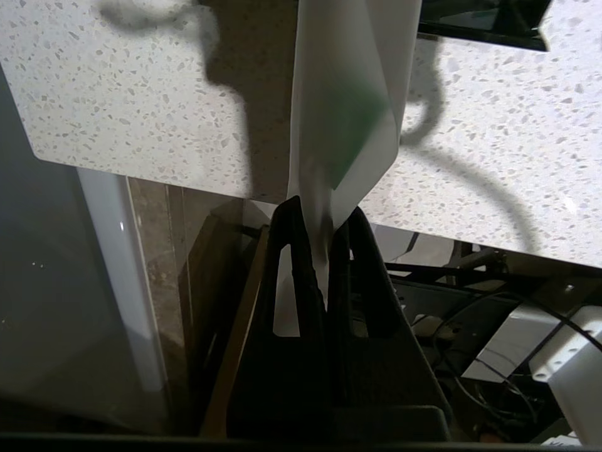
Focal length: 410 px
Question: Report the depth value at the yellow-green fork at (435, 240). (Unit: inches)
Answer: Not in frame.

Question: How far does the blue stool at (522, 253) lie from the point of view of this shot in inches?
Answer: Can't see any blue stool.

Question: camera distance: the speckled counter at (133, 95) less than pixel (183, 387)? (yes/no)
Answer: Yes.

